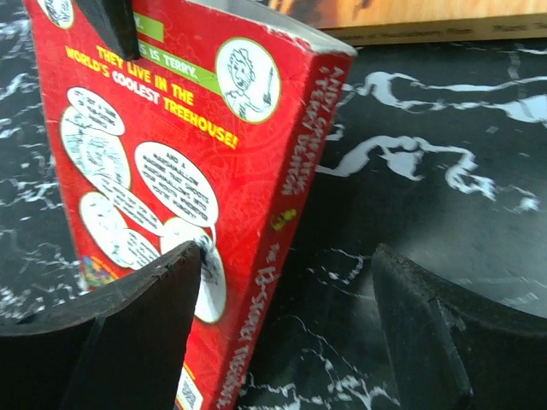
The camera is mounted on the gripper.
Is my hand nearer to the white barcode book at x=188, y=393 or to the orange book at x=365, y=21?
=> the white barcode book
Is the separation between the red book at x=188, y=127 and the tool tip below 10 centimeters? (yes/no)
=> yes
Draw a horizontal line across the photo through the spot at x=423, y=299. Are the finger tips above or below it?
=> above
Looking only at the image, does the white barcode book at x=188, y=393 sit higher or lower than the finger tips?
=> lower
